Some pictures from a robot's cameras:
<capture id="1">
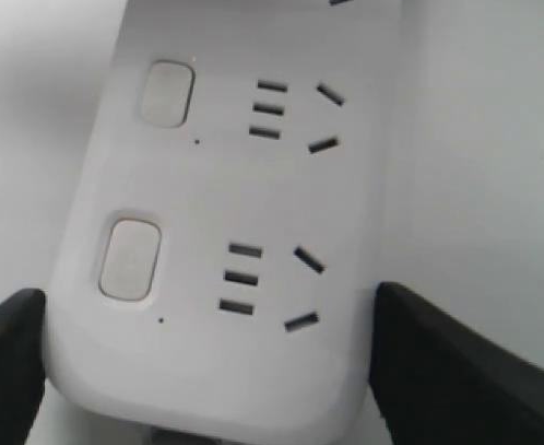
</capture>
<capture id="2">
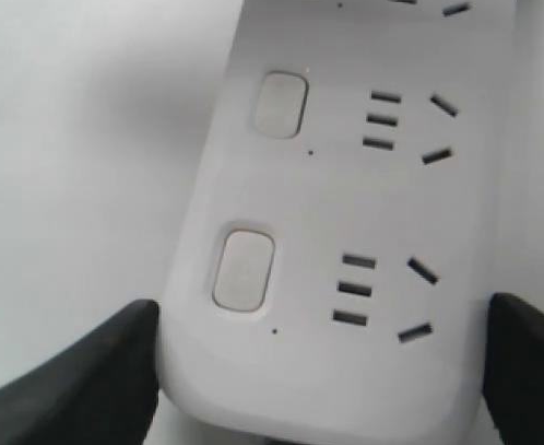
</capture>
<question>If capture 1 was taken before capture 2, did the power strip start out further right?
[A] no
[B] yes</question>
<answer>[A] no</answer>
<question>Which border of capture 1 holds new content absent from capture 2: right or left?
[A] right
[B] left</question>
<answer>[A] right</answer>
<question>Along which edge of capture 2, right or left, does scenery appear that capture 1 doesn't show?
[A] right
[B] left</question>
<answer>[B] left</answer>
